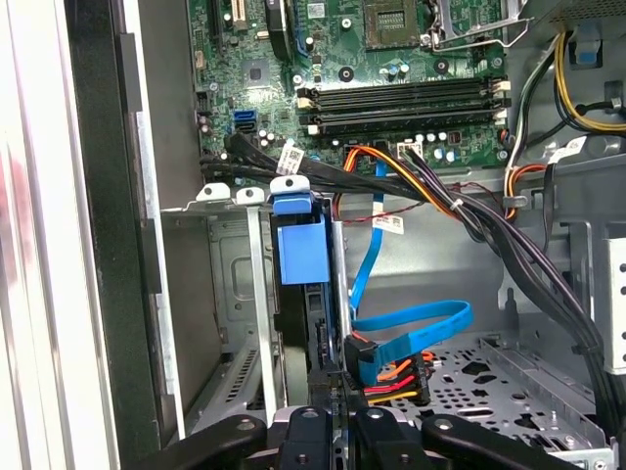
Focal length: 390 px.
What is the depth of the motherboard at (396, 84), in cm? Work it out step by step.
Actual span ≈ 23.9 cm
Edge pixels: (195, 84), (507, 84)
Span in pixels = 507 − 195 = 312 px
Distance from the camera = focal length × actual span ÷ span in pixels = 390 × 23.9 ÷ 312 = 29.9 cm
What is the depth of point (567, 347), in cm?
26.0
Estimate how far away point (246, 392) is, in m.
0.236
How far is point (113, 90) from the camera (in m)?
0.154
